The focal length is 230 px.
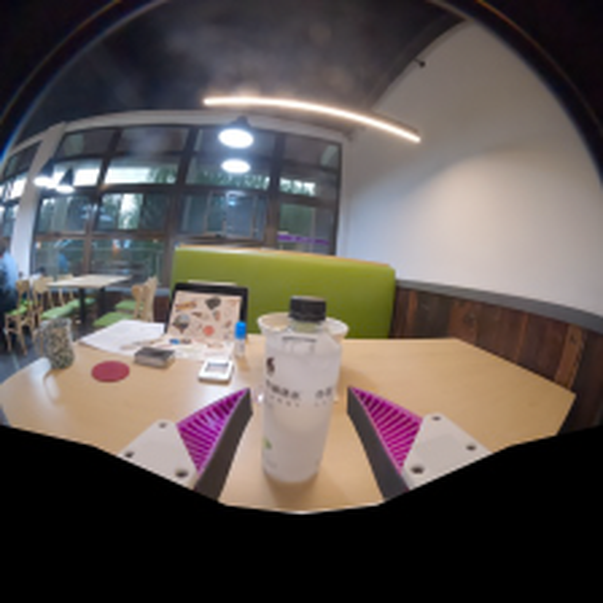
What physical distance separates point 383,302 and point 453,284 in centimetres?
48.5

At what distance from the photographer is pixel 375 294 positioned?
4.474 ft

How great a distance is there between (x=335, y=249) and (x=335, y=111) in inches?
99.70

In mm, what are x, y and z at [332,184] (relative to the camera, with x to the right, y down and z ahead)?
(444, -1747, 3232)

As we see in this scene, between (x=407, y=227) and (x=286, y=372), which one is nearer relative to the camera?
(x=286, y=372)

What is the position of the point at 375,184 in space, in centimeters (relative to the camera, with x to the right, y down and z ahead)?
(78.7, -125.6, 224.8)

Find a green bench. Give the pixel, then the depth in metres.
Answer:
[297, 278], 1.276 metres

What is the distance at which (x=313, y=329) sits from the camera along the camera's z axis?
0.174 metres

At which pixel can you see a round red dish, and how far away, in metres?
(109,372), 0.304 metres

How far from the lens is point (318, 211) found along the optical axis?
3.265m

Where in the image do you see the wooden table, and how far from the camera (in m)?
(458, 378), 0.468 m

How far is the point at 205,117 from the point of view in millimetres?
2373

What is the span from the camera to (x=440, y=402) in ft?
1.179

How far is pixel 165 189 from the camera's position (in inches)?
101.69

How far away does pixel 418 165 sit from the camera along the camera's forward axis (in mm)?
1505

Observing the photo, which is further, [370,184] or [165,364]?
[370,184]

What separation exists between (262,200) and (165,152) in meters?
1.731

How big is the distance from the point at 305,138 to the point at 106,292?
371.9 centimetres

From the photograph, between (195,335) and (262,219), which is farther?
(262,219)

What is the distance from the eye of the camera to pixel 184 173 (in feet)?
8.565

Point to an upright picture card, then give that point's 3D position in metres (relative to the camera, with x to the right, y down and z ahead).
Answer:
(203, 316), at (-0.293, 0.047, 0.647)
